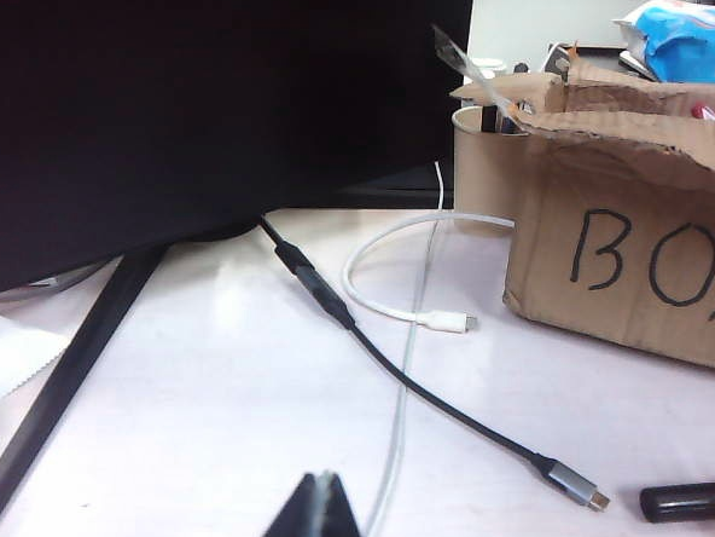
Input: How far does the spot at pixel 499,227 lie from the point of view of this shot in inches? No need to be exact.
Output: 18
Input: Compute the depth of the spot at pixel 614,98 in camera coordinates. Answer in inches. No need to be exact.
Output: 14
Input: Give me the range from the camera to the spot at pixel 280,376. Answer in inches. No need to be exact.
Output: 13
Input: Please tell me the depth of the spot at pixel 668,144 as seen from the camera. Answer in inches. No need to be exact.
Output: 9
